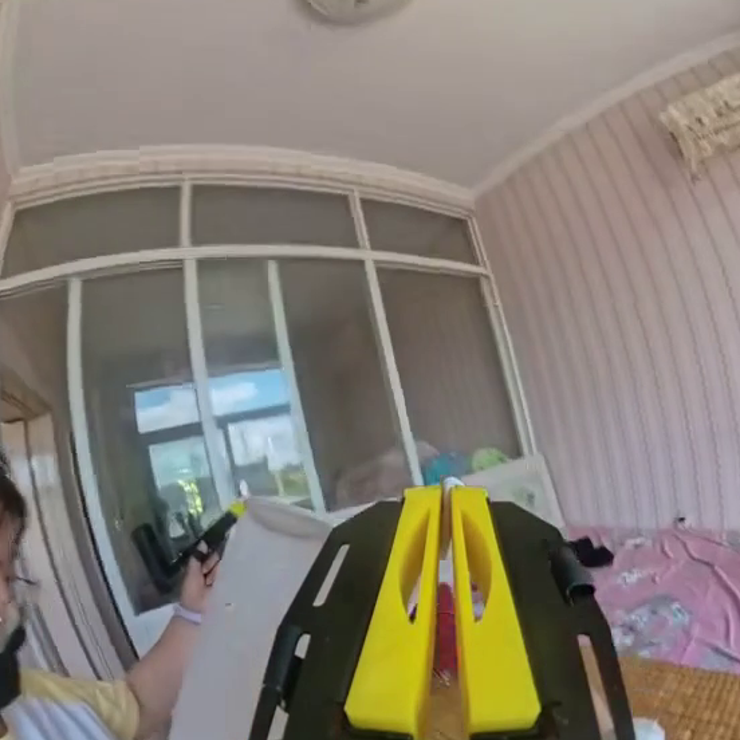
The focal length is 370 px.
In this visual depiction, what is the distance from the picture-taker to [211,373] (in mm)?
1637

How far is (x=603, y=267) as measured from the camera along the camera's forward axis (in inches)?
71.62

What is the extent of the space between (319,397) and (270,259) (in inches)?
29.07

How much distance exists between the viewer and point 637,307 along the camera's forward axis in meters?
1.668

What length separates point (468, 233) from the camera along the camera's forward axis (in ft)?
8.467

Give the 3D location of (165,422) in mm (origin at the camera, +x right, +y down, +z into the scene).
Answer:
(-881, 175, 1513)

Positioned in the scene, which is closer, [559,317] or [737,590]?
[737,590]

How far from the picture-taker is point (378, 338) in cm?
204.8

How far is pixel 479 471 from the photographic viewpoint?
6.586 feet

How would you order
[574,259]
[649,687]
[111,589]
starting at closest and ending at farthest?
[649,687], [111,589], [574,259]

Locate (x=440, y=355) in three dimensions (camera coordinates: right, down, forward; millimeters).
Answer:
(411, -90, 2235)

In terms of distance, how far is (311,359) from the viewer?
6.104 ft

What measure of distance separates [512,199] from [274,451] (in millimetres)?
2123

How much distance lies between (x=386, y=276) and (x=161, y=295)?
1.178 meters

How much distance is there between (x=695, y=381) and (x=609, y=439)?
60.0cm

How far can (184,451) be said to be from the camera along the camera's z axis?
59.68 inches

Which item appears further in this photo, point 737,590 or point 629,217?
point 629,217

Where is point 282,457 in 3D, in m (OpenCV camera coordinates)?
(-0.403, 0.377, 1.659)

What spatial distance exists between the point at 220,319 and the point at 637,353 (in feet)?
6.765

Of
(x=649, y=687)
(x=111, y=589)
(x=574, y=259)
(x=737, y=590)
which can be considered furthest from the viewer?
(x=574, y=259)

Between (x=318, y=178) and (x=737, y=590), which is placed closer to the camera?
(x=737, y=590)

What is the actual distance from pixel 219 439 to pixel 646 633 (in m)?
1.795

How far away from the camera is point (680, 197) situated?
1.414 metres
